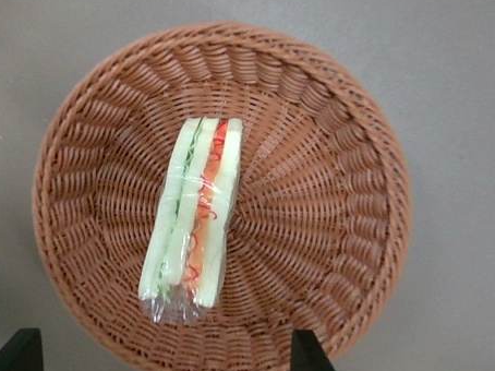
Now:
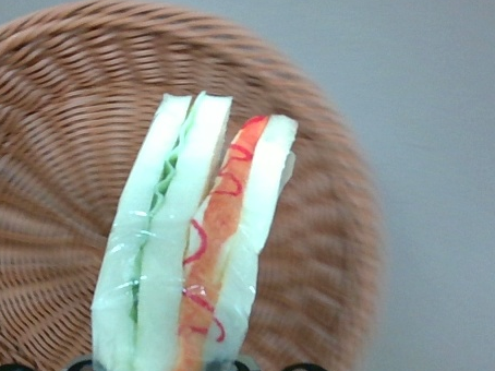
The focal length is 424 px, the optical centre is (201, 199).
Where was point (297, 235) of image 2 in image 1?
[345, 213]
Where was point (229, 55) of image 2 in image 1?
[314, 73]
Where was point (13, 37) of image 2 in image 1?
[156, 45]
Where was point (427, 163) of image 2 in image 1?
[461, 169]
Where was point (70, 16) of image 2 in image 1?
[199, 33]
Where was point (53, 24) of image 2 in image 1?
[186, 38]
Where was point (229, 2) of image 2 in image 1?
[316, 23]
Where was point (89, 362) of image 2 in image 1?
on the gripper
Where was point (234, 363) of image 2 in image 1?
on the gripper
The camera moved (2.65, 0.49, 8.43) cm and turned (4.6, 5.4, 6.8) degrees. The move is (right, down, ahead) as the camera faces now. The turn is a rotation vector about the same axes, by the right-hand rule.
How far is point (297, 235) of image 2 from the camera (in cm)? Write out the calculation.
Same point in image 1: (345, 213)
Lens distortion: small
Corrected for the turn = (345, 213) rotated by (-4.6, -5.4, -6.8) degrees = (305, 232)
Disparity in x = 305 − 297 = 8 px, too small to triangulate
Depth by eye ≈ 27.2 cm
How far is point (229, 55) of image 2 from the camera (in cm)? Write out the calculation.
Same point in image 1: (314, 73)
Lens distortion: small
Corrected for the turn = (314, 73) rotated by (-4.6, -5.4, -6.8) degrees = (257, 102)
Disparity in y = 102 − 55 = 47 px
Pixels from centre = 102 − 199 = -97 px
Depth = (focal length × move down − pixels from centre × move ahead) ÷ disparity = (424 × 0.49 − (-97) × 8.43) ÷ 47 = (207.76 − (-817.71)) ÷ 47 = 1025.47 ÷ 47 = 21.8 cm
